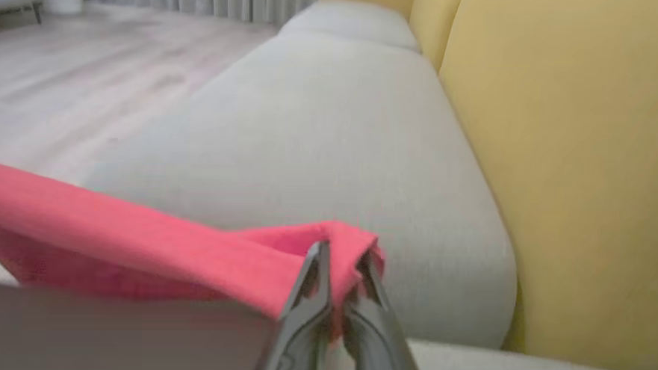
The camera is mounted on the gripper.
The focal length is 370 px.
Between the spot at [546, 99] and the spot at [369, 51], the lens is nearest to the spot at [546, 99].
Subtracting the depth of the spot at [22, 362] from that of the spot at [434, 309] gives 7.8 inches.
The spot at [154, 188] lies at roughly 16.7 inches from the camera.
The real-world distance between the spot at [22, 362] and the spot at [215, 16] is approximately 136.1 inches.
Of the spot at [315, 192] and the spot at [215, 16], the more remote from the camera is the spot at [215, 16].
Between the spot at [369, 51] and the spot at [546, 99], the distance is 26.6 inches.
